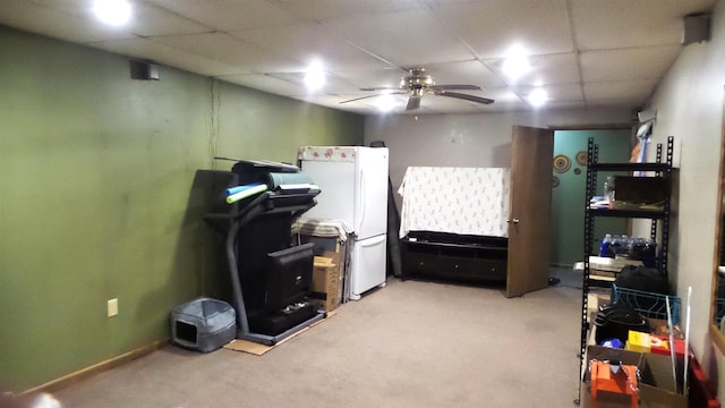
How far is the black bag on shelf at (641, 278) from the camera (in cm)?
274.2
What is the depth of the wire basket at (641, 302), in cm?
270.4
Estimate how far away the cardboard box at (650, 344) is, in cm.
215.4
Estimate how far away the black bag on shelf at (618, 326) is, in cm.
242.0
